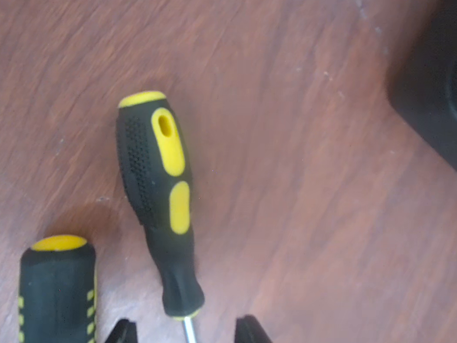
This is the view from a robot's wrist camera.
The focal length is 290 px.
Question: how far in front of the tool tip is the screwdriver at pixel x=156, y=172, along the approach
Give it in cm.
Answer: 2.8

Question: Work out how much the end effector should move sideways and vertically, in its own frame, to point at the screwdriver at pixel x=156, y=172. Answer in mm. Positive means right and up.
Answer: (-12, 38)

